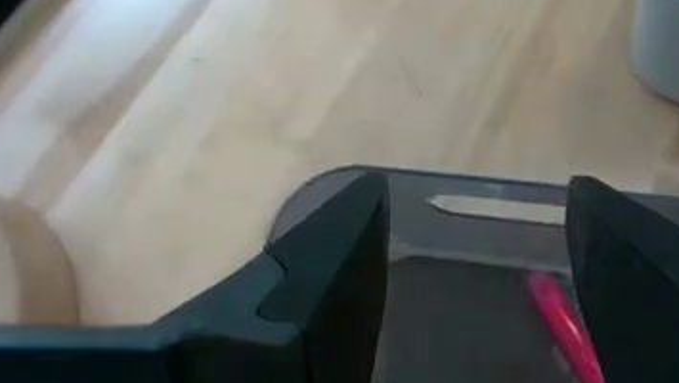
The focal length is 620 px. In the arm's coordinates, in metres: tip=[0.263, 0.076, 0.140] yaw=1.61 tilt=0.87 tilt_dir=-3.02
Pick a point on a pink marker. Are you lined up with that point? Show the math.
Pink marker: pixel (570, 343)
Going straight down, the gripper lands at: (500, 337)
Offset right in the image ~ 0.025 m
Offset up in the image ~ -0.004 m
Image right, in the arm's axes = (cos(yaw), sin(yaw)) = (cos(1.61), sin(1.61)) = (-0.039, 0.999)
Image up, in the arm's axes = (-sin(yaw), cos(yaw)) = (-0.999, -0.039)
Move = offset right * image right + offset up * image up = 0.025 * (-0.039, 0.999) + (-0.004) * (-0.999, -0.039) = (0.003, 0.025) m
New position = tip + move = (0.263, 0.076) + (0.003, 0.025) = (0.266, 0.101) m
Distance to move = sqrt(0.003**2 + 0.025**2) = 0.025 m
Lined up (within 0.02 m)? 0.025 >= 0.02, so no
